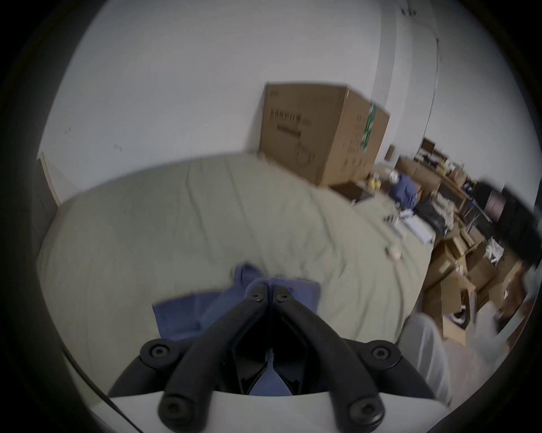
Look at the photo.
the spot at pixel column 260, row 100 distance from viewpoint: 87.6cm
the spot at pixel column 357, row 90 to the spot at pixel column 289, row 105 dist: 112.9cm
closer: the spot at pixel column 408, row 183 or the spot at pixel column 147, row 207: The spot at pixel column 147, row 207
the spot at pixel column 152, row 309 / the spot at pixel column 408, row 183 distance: 127.2cm
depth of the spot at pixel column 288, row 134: 77.4cm
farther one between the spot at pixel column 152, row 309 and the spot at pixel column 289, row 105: The spot at pixel column 289, row 105
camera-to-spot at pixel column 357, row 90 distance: 112.1cm
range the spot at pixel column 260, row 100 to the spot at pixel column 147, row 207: 92.3cm
